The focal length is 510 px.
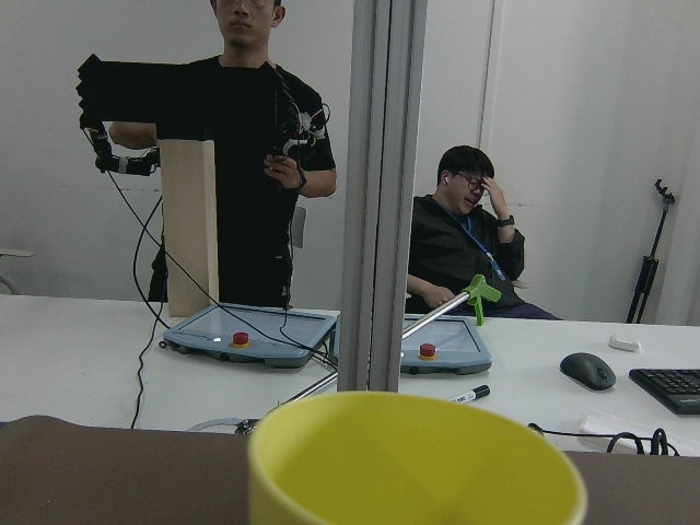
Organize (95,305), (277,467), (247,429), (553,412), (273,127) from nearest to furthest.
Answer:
(277,467) → (247,429) → (553,412) → (273,127) → (95,305)

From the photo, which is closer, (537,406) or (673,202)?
(537,406)

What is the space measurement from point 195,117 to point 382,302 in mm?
759

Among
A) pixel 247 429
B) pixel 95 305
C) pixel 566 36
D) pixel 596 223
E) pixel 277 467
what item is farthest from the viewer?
pixel 596 223

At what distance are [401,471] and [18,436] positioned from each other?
54.4 centimetres

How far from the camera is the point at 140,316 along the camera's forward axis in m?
1.171

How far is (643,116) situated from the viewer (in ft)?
7.917

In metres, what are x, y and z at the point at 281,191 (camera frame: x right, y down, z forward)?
(-0.188, -0.200, 1.387)

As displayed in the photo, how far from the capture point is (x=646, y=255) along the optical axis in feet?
8.433

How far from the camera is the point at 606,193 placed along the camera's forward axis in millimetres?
2505

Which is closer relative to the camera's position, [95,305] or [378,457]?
[378,457]

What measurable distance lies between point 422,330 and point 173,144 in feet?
2.190

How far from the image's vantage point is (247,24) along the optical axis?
4.207 ft

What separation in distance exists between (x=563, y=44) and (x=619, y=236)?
38.34 inches

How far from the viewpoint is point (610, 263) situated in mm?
2588

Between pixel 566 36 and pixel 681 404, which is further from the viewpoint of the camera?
pixel 566 36

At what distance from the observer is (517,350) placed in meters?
1.090

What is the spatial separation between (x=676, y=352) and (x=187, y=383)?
3.367ft

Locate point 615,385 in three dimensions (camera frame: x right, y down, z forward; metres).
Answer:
(0.494, 0.224, 0.949)

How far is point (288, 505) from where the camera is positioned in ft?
0.382

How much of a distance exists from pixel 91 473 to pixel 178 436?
0.296ft

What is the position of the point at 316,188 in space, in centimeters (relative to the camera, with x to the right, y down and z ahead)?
(-9.7, -22.0, 145.6)

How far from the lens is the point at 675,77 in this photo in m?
2.361
